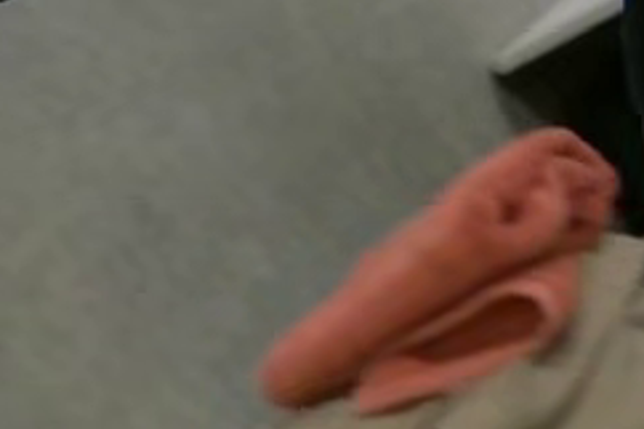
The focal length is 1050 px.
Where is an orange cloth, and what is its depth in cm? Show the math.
Pixel: (400, 326)
Opposite edges: (342, 392), (613, 169)
Size in pixels = √((613 - 342)² + (392 - 169)²) = 351 px
Real size ≈ 21.7 cm
Depth = focal length · real size / size in pixels = 1050 · 21.7 / 351 = 64.9 cm
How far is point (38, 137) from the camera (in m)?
1.00
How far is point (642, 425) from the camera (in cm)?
56.0
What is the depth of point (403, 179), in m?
1.45
